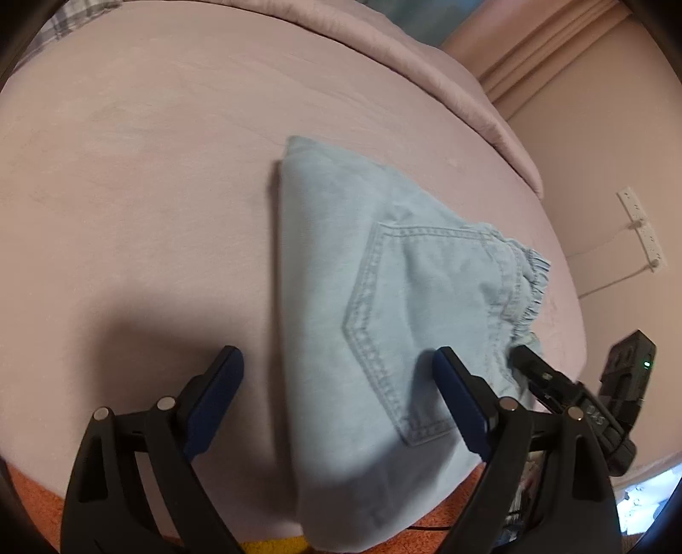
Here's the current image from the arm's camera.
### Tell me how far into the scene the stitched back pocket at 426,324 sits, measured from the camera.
It's roughly 0.133 m from the lens.

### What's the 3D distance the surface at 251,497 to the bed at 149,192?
My estimate is 0.160 m.

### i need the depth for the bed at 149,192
Approximately 0.108 m.

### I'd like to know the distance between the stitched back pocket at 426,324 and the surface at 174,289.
Best guess: 0.126 m.

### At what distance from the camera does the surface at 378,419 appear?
I'd say 0.104 m.

